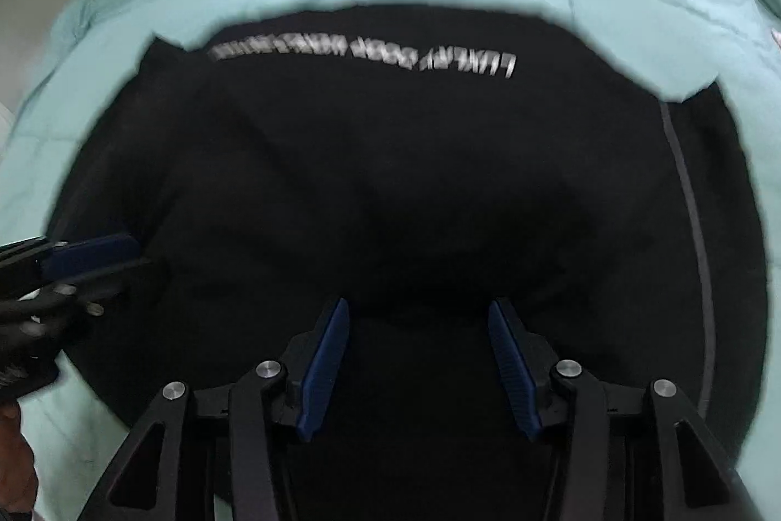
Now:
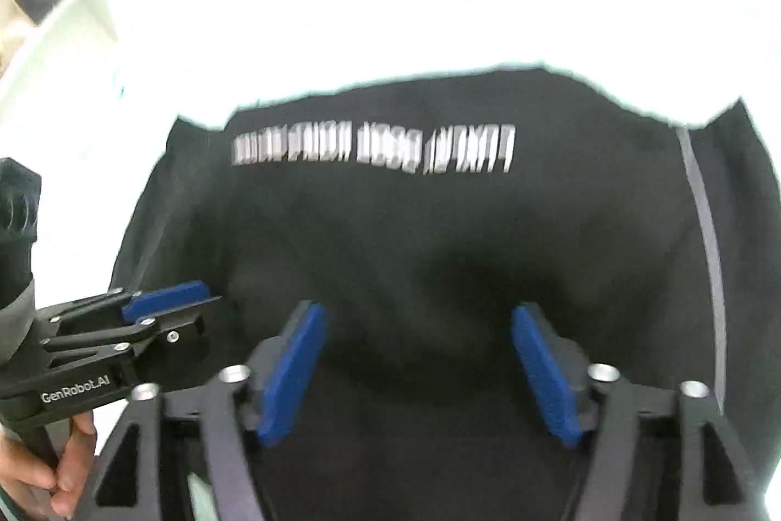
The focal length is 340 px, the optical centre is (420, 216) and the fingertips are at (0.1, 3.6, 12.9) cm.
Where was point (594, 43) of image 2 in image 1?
[589, 7]
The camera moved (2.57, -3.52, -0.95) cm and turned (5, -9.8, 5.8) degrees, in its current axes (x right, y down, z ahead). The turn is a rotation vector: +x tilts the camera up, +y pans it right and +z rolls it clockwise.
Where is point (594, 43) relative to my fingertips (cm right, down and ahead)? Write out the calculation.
Match in image 1: (589, 7)
Lens distortion: too large to triangulate
Depth ≈ 22.5 cm
Right of the camera ≈ 14.2 cm
Down from the camera ≈ -14.2 cm
Offset = (right, down, depth) - fingertips = (14.2, -14.2, 22.5) - (0.1, 3.6, 12.9) = (14.1, -17.8, 9.6) cm
Would closing now pinch that exact spot? no
